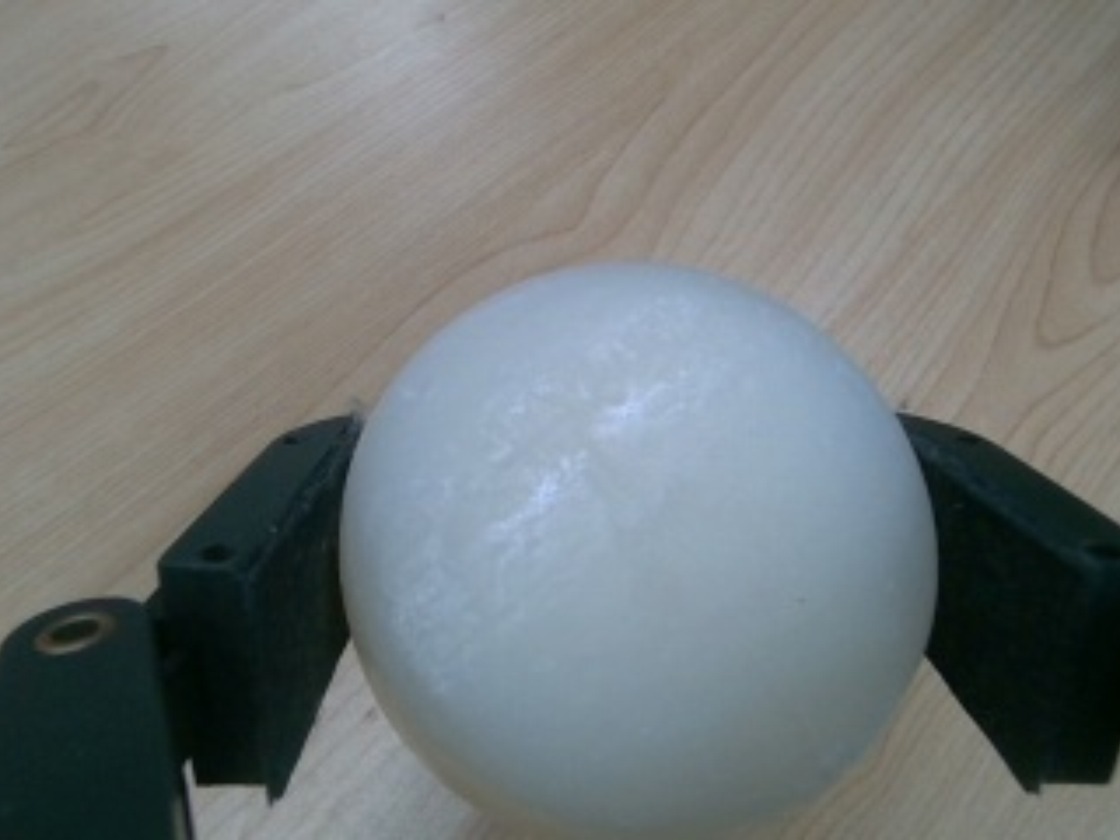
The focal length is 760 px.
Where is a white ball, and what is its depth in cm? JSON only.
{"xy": [638, 523], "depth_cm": 6.9}
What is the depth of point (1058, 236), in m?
0.207
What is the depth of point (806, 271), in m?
0.206
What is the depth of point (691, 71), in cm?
24.2
